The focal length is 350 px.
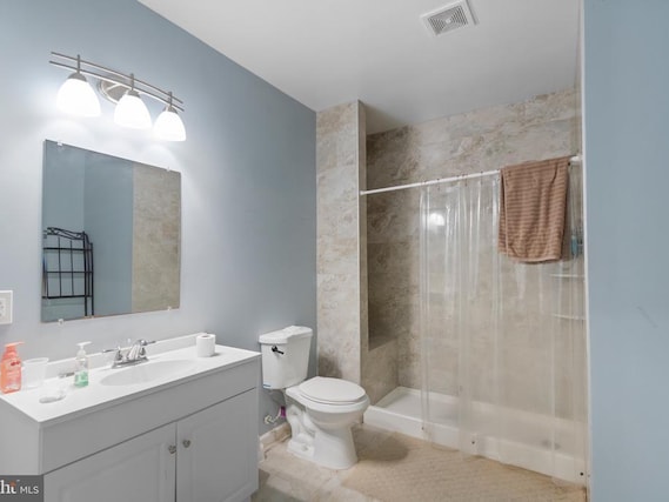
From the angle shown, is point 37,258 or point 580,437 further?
point 580,437

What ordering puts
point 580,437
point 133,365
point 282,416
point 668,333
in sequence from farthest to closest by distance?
point 282,416 → point 580,437 → point 133,365 → point 668,333

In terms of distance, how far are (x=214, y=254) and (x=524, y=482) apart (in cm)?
220

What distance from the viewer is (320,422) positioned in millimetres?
2073

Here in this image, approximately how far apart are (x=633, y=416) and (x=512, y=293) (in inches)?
38.7

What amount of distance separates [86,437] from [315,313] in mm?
1799

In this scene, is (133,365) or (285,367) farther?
(285,367)

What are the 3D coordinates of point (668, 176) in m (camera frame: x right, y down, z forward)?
(1.20, -0.27, 1.23)

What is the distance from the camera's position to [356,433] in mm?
2515

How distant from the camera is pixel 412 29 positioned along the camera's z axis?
1881 millimetres

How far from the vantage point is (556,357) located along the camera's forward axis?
2.02 meters

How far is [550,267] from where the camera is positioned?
203 cm

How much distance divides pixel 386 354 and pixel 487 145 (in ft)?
6.36

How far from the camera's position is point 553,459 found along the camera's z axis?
1987 mm

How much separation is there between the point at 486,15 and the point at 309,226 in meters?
1.73

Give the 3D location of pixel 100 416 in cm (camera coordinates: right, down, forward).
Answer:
(-77, 55, 115)

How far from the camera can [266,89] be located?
2.40m

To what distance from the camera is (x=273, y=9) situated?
1.74 meters

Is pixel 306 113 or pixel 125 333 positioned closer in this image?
pixel 125 333

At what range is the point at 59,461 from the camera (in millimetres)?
1056

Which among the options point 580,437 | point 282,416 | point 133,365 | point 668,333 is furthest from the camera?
point 282,416

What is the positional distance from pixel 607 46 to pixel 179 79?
6.45 ft

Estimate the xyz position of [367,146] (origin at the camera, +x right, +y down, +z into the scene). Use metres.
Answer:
(0.33, -1.04, 3.45)
